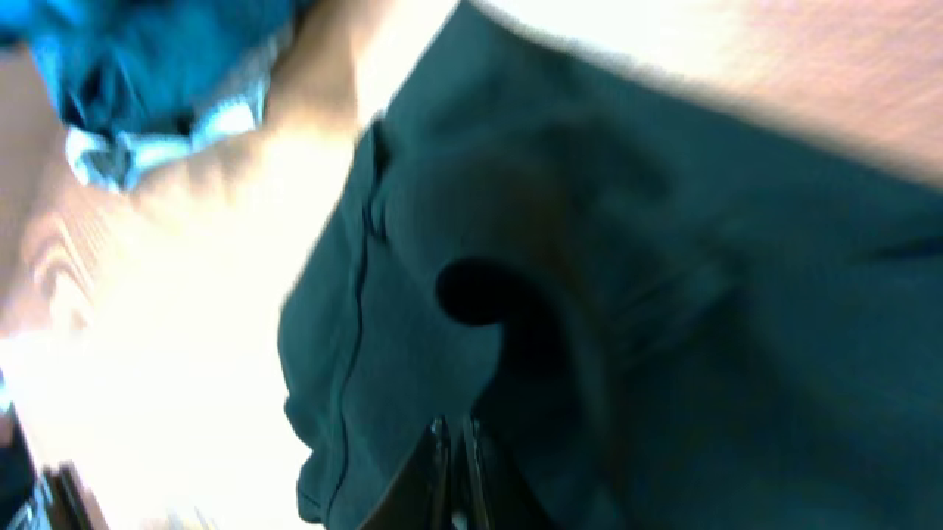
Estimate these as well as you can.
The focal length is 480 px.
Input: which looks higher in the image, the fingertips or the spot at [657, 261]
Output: the spot at [657, 261]
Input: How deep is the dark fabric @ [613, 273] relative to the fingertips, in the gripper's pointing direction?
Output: 6.4 centimeters
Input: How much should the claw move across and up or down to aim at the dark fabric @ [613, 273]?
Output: 4.6 centimeters to the right, 0.6 centimeters up
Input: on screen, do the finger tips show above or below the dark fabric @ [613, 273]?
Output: below
